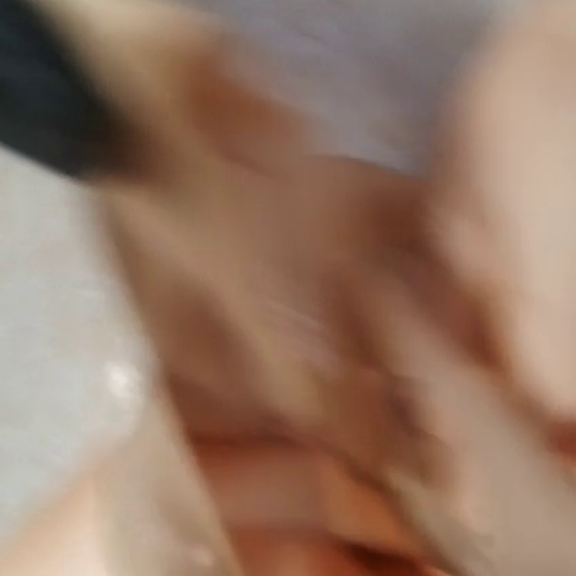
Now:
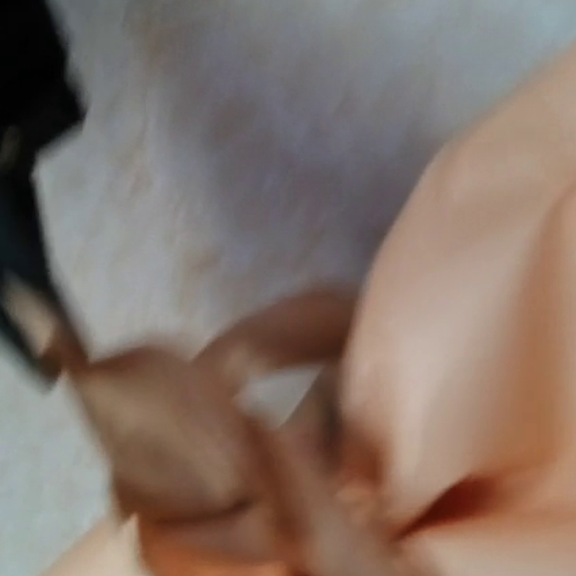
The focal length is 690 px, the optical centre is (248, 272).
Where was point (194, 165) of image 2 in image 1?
hidden
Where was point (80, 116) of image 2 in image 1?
out of view
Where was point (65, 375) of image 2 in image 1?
moved
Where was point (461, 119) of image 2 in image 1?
[470, 1]
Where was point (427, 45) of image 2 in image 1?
out of view
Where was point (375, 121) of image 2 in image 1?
[364, 3]
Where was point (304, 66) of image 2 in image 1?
out of view
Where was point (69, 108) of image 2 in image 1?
out of view
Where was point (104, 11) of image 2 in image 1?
out of view
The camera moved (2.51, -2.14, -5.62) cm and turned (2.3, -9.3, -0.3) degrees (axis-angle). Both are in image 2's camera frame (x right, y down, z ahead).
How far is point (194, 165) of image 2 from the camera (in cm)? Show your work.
In image 1: hidden, so can't triangulate
Estimated depth ≈ 31.5 cm
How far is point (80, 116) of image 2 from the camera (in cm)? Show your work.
In image 1: out of view, so can't triangulate
Estimated depth ≈ 19.0 cm
